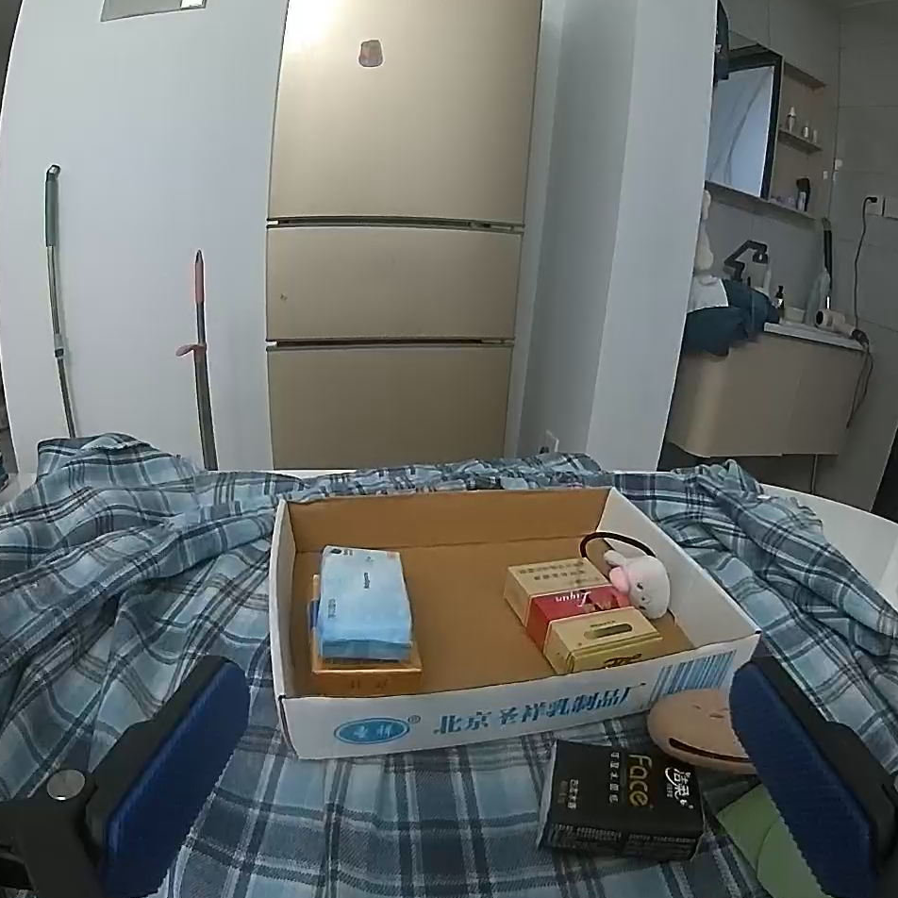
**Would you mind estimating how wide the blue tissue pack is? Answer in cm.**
4.2

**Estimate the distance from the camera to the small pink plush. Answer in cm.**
33.3

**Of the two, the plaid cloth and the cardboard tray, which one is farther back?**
cardboard tray

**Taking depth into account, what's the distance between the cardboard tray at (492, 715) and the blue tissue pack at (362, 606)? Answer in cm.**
7.7

